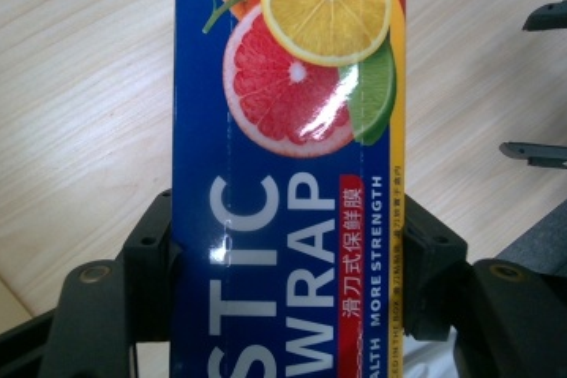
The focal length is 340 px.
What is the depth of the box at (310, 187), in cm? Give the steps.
Physical size: about 5.3 cm
Edge pixels: (174, 186), (403, 188)
Apparent size = sqrt((403 - 174)^2 + (188 - 186)^2) = 229 px
Depth = focal length * physical size / apparent size = 340 * 5.3 / 229 = 7.9 cm
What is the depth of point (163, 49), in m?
0.244
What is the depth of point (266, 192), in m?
0.078
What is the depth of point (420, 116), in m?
0.290
